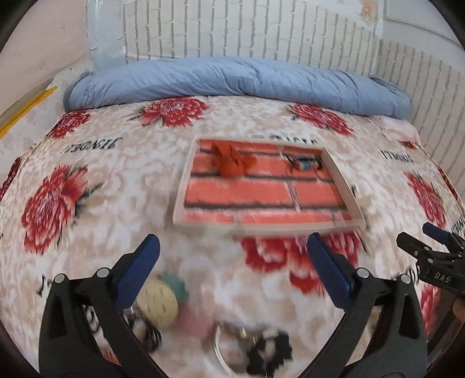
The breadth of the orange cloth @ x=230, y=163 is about 7.8 centimeters.
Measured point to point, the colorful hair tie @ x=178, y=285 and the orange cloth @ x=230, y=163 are 23.7 centimeters apart.
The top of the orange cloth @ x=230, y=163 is 4.5 centimeters above the bed.
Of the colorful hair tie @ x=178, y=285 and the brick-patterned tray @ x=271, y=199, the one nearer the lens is the colorful hair tie.
